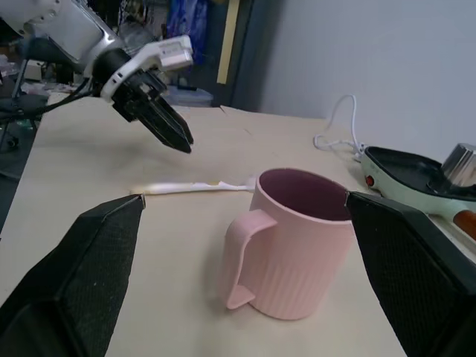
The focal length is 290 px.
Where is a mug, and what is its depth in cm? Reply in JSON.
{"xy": [286, 247], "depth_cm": 19.4}
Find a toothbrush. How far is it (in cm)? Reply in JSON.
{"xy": [166, 187], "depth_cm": 34.0}
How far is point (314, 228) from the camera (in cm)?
18.3
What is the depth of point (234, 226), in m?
0.19
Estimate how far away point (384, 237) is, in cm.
7.8
